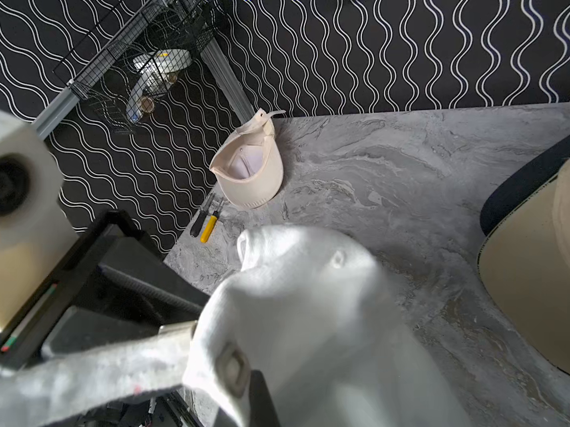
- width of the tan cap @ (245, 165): 18.4 cm
